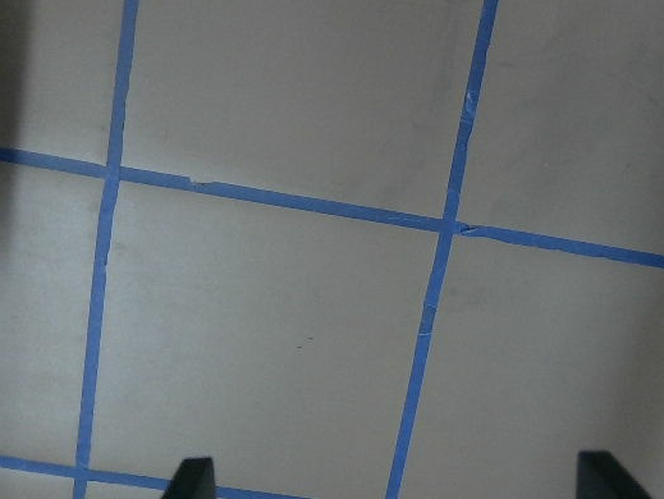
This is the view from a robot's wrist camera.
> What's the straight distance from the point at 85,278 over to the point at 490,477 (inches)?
Approximately 14.3 inches.
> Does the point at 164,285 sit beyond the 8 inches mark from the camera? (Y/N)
Y
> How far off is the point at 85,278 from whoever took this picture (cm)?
45.4 centimetres or so.
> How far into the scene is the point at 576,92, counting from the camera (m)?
Looks like 0.432 metres.
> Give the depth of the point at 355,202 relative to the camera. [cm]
I'd say 44.6 centimetres.
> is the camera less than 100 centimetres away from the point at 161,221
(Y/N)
Y
